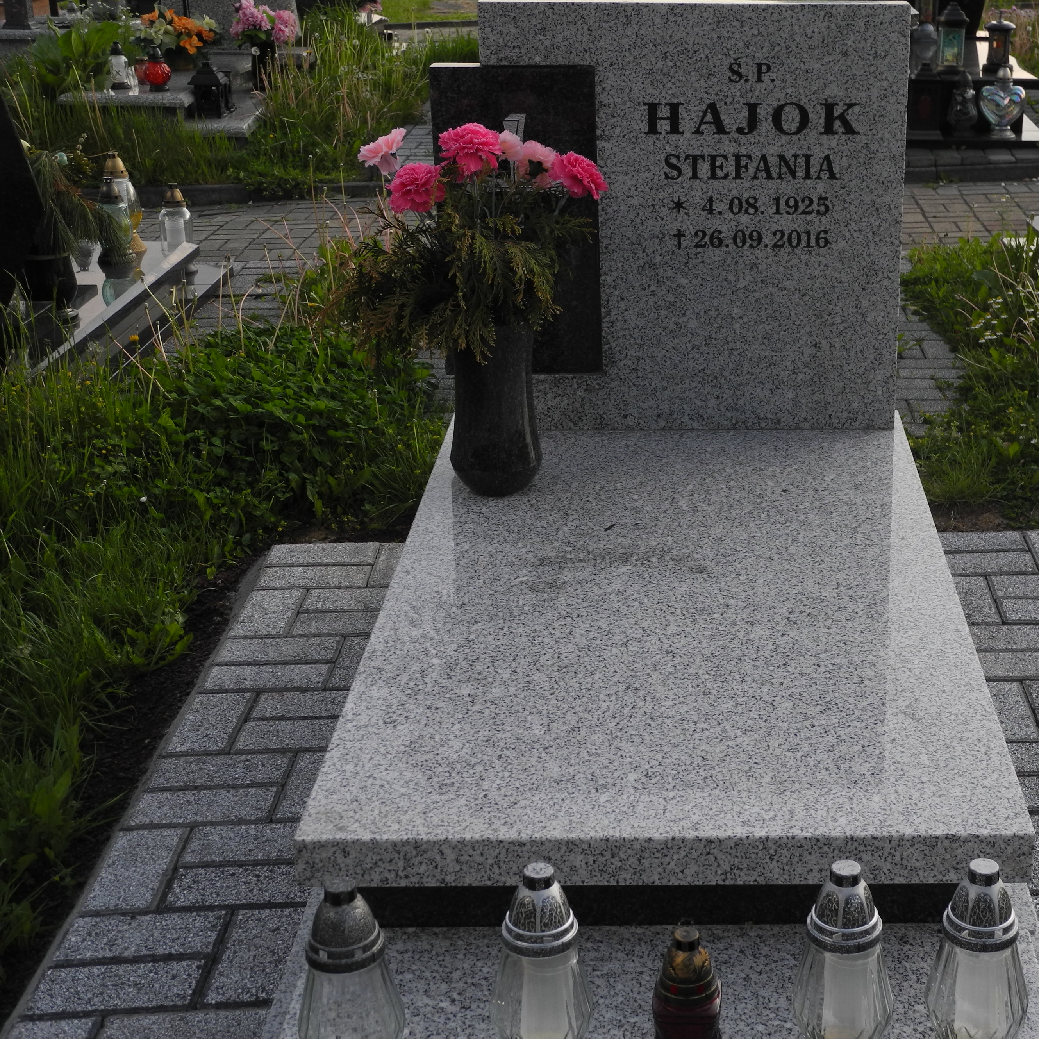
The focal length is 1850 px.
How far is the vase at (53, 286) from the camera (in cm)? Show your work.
Endpoints: (58, 255), (58, 311)
True size ≈ 16.9 cm
Size in the image = 311 − 255 = 56 px
Distance = focal length × true size / size in the image = 1850 × 16.9 / 56 = 558.3 cm
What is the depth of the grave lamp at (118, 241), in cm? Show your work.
Endpoints: (108, 178), (121, 295)
True size ≈ 38.8 cm
Size in the image = √((121 − 108)² + (295 − 178)²) = 118 px
Distance = focal length × true size / size in the image = 1850 × 38.8 / 118 = 608.3 cm
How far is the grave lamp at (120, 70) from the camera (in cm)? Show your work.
Endpoints: (119, 42), (120, 93)
True size ≈ 25.4 cm
Size in the image = √((120 − 119)² + (93 − 42)²) = 51 px
Distance = focal length × true size / size in the image = 1850 × 25.4 / 51 = 921.4 cm
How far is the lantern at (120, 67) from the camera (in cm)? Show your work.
Endpoints: (119, 42), (120, 93)
True size ≈ 25.7 cm
Size in the image = √((120 − 119)² + (93 − 42)²) = 51 px
Distance = focal length × true size / size in the image = 1850 × 25.7 / 51 = 932.3 cm
